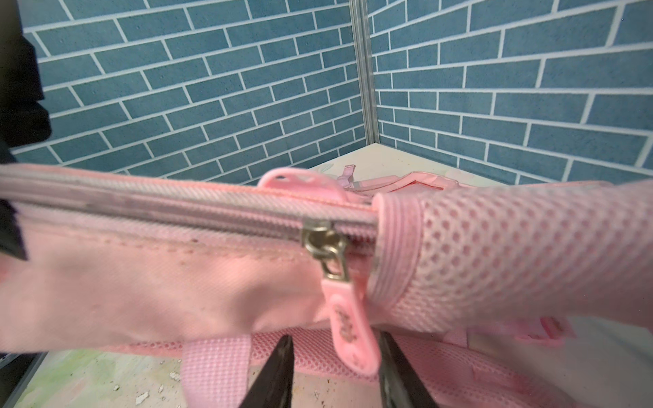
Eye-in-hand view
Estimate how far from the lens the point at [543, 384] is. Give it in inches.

Its depth is about 6.8 inches.

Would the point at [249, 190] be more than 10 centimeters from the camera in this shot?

No

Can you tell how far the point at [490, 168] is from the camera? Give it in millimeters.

Roughly 448 millimeters.

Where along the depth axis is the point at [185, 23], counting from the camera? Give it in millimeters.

It's about 485 millimeters away.

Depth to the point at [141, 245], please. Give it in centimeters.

Looks like 6.8 centimeters.

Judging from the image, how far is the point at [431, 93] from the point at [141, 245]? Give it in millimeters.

It comes to 582 millimeters.

